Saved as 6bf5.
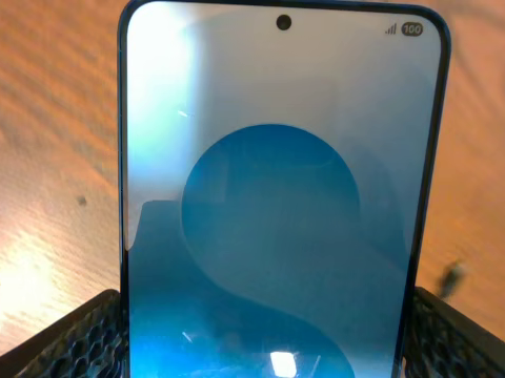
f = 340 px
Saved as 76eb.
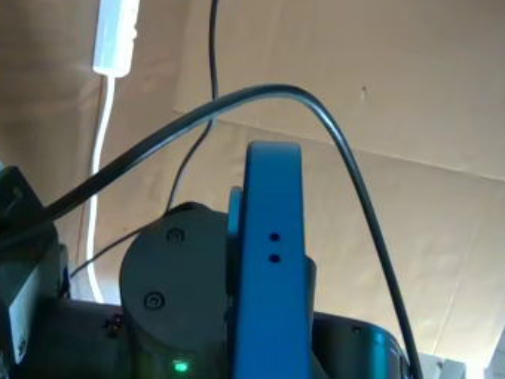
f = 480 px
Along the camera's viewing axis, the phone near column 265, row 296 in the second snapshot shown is 79 millimetres out.
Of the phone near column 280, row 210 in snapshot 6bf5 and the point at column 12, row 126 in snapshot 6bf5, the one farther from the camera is the point at column 12, row 126 in snapshot 6bf5.
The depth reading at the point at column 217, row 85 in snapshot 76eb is 955 millimetres.
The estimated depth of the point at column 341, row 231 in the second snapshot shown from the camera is 1012 millimetres.
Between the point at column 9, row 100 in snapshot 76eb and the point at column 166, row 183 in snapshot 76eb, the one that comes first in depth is the point at column 9, row 100 in snapshot 76eb.
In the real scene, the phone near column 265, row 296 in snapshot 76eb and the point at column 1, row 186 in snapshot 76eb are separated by 163 millimetres, point to point.
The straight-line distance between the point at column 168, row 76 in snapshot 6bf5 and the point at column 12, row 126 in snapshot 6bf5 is 160 millimetres.
